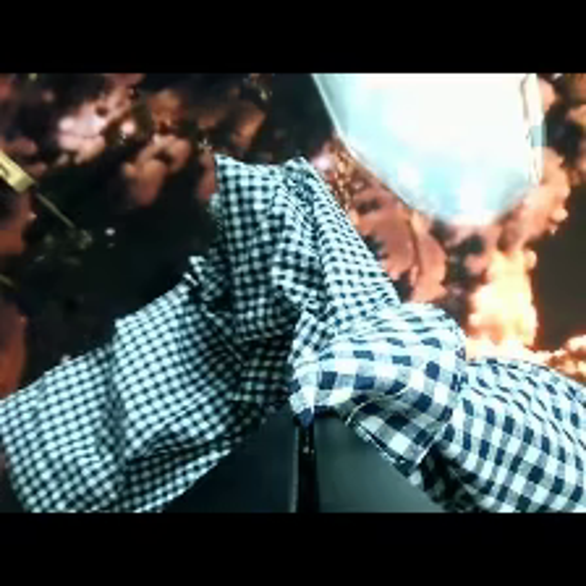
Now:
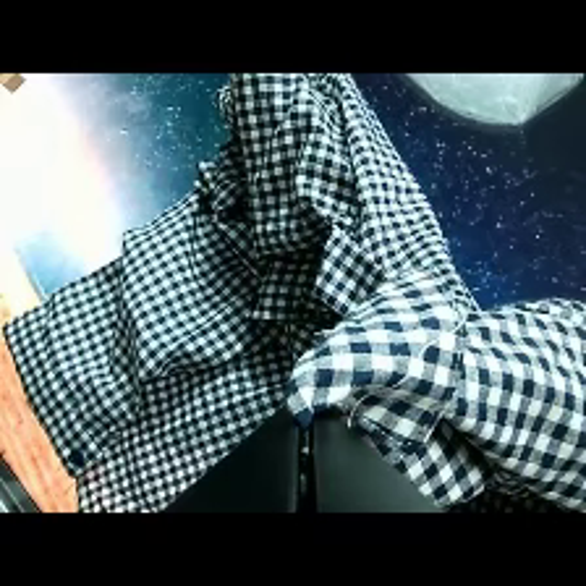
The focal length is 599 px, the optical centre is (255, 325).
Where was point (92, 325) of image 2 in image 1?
[81, 407]
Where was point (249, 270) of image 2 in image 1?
[234, 356]
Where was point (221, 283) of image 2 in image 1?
[206, 368]
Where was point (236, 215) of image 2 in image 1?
[223, 305]
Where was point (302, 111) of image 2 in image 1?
[277, 213]
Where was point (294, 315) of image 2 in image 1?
[273, 397]
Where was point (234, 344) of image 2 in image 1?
[216, 425]
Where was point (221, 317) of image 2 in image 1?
[205, 399]
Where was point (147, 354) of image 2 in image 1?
[134, 434]
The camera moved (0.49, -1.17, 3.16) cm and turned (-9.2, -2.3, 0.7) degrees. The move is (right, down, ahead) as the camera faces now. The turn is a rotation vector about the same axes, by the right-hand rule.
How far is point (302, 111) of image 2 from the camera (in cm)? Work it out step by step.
Same point in image 1: (277, 213)
Lens distortion: small
With the camera's turn undone = (277, 213) rotated by (9.2, 2.3, -0.7) degrees = (301, 109)
Disparity in y = 109 − 111 = -2 px, too small to triangulate
Depth ≈ 42.8 cm
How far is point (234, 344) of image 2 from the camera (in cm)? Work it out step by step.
Same point in image 1: (216, 425)
Lens distortion: small
With the camera's turn undone = (216, 425) rotated by (9.2, 2.3, -0.7) degrees = (241, 328)
Disparity in y = 328 − 344 = -16 px
Pixels from centre = 328 − 325 = 3 px
Depth = (focal length × move down − pixels from centre × move ahead) ÷ disparity = (599 × (-1.17) − 3 × 3.16) ÷ (-16) = (-700.83 − 9.48) ÷ (-16) = -710.31 ÷ (-16) = 44.4 cm
